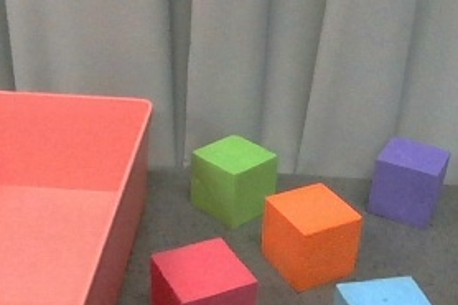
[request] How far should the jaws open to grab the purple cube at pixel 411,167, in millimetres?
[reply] 64
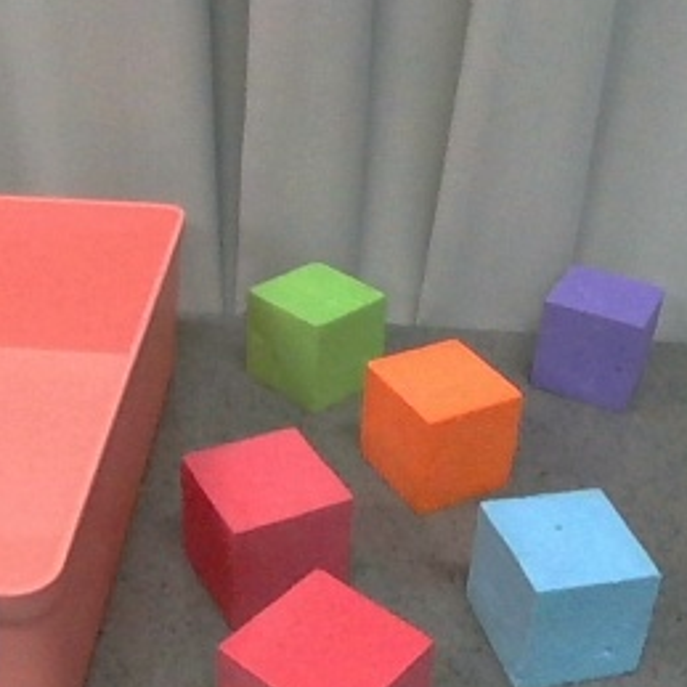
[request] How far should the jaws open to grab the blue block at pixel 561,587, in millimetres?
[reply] 87
